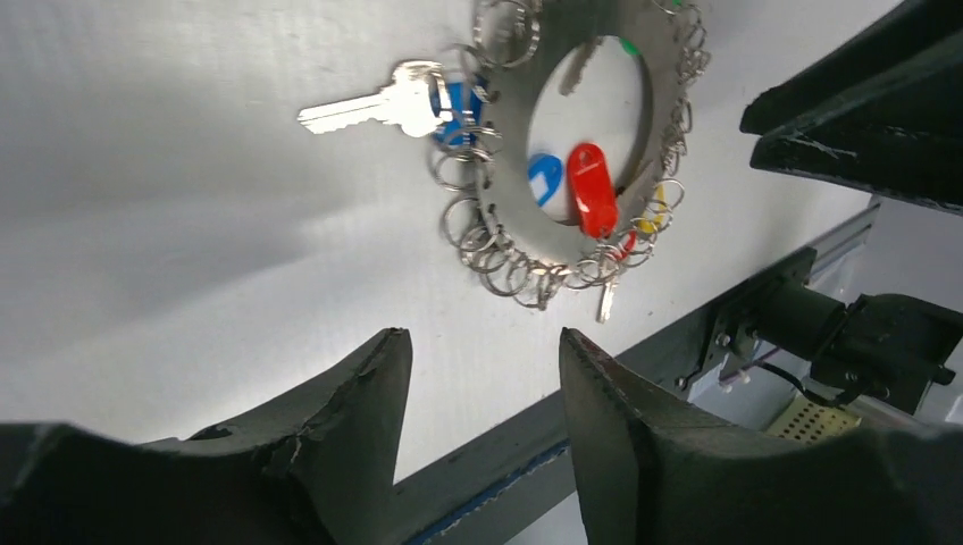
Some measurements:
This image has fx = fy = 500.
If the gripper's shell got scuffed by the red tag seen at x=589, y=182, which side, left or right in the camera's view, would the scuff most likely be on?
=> right
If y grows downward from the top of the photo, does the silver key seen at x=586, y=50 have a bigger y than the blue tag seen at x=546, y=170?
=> no
